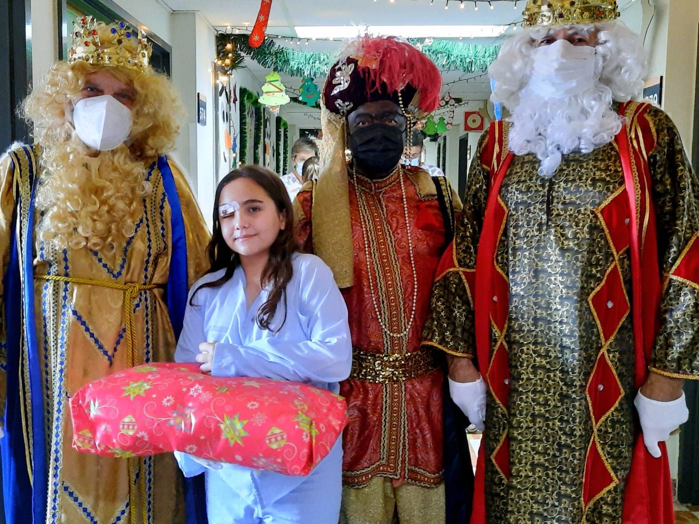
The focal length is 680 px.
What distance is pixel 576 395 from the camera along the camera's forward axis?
5.62 ft

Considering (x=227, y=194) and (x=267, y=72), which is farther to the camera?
(x=267, y=72)

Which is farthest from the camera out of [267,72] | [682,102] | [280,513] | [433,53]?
[267,72]

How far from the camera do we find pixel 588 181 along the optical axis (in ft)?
5.64

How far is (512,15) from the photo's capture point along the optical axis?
4447 mm

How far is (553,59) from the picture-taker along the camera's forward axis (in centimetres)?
172

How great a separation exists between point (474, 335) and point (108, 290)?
3.17 feet

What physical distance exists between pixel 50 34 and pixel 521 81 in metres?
1.78

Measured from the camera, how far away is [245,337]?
1647 millimetres

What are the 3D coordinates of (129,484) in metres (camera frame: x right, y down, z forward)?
(-0.57, 0.57, 1.75)

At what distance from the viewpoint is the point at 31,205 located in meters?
1.73

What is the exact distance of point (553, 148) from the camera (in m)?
1.75

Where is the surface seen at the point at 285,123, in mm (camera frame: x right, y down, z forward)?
(-991, -2159, 10404)

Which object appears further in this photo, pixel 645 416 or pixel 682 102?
pixel 682 102

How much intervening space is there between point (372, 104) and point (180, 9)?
116 inches

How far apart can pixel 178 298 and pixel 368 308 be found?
517mm

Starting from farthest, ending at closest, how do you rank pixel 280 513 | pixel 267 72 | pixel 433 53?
pixel 267 72 > pixel 433 53 > pixel 280 513

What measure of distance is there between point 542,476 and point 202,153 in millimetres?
3546

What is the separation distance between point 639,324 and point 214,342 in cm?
106

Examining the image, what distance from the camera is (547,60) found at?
5.67 ft

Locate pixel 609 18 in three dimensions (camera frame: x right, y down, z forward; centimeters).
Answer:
(68, -64, 180)

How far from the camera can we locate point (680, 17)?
3.36 metres

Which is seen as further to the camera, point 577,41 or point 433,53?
point 433,53
